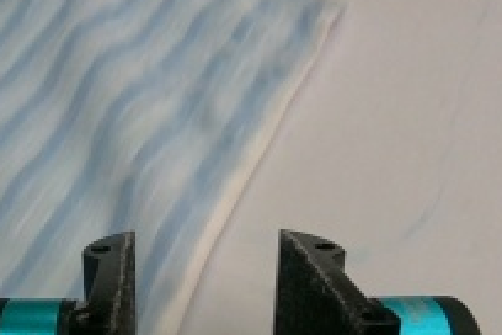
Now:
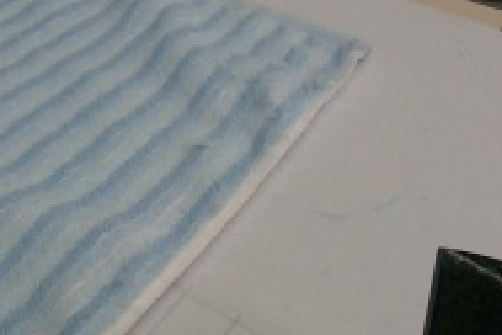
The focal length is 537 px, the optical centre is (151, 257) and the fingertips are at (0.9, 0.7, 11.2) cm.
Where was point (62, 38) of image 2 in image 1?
out of view
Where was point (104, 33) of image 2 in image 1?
out of view
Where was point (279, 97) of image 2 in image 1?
[228, 105]
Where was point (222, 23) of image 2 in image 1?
out of view
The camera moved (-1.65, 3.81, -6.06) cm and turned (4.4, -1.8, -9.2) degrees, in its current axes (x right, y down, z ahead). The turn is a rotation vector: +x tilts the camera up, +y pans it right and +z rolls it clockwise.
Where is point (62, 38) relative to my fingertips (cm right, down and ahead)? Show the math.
Same point in image 1: out of view, so can't triangulate
Depth by eye ≈ 28.9 cm
Right of the camera = (x - centre x) * depth / focal length = (62 - 151) * 28.9 / 537 = -4.8 cm
Down from the camera = (y - centre y) * depth / focal length = (38 - 257) * 28.9 / 537 = -11.8 cm
From the fingertips = (right, down, depth) - fingertips = (-4.8, -11.8, 28.9) - (0.9, 0.7, 11.2) = (-5.7, -12.5, 17.7) cm
Would the fingertips close on that exact spot? no
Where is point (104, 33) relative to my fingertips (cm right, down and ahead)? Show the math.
Same point in image 1: out of view, so can't triangulate
Depth by eye ≈ 29.3 cm
Right of the camera = (x - centre x) * depth / focal length = (104 - 151) * 29.3 / 537 = -2.6 cm
Down from the camera = (y - centre y) * depth / focal length = (33 - 257) * 29.3 / 537 = -12.2 cm
From the fingertips = (right, down, depth) - fingertips = (-2.6, -12.2, 29.3) - (0.9, 0.7, 11.2) = (-3.5, -12.9, 18.1) cm
Would the fingertips close on that exact spot? no
